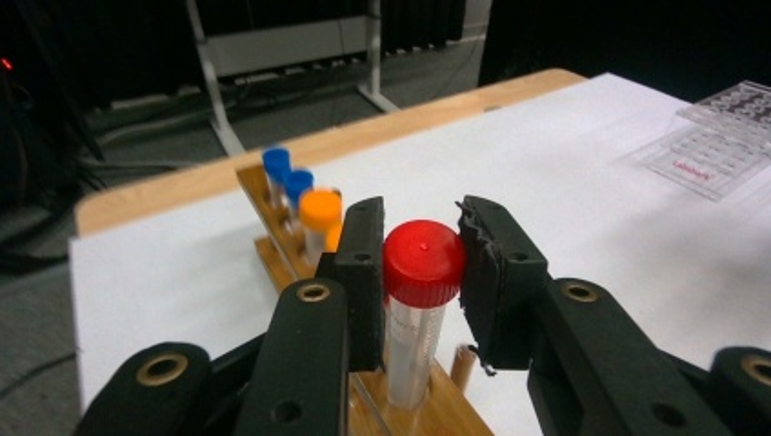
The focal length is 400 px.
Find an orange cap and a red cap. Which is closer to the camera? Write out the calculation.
Orange cap: pixel (319, 200), depth ~ 19.5 cm
Red cap: pixel (424, 253), depth ~ 9.8 cm
Compare the depths: 9.8 < 19.5
Closer to the camera: red cap
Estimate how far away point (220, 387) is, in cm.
6.4
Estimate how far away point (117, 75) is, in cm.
177.9
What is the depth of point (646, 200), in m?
0.41
